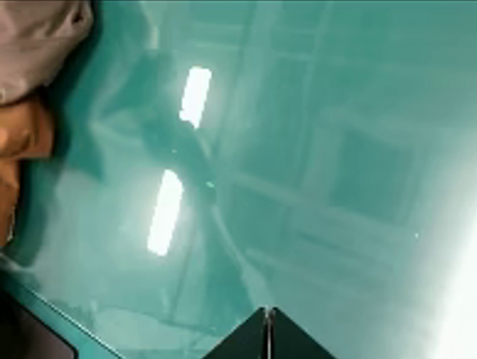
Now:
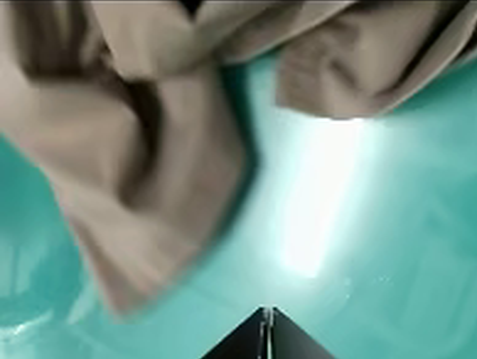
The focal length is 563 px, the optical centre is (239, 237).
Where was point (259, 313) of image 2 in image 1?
on the gripper
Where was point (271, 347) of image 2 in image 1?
on the gripper
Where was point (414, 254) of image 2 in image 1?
out of view
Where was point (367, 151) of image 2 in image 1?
out of view
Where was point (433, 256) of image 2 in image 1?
out of view
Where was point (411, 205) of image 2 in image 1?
out of view
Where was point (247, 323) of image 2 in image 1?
on the gripper
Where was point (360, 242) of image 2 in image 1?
out of view
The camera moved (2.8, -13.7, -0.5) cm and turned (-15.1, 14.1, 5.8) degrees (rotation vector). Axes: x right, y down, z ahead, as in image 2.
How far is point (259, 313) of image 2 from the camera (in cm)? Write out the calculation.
In image 1: it moves with the camera, so can't triangulate
Depth by eye ≈ 16.1 cm
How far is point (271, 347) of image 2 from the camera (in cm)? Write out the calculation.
In image 1: it moves with the camera, so can't triangulate
Depth by eye ≈ 14.2 cm
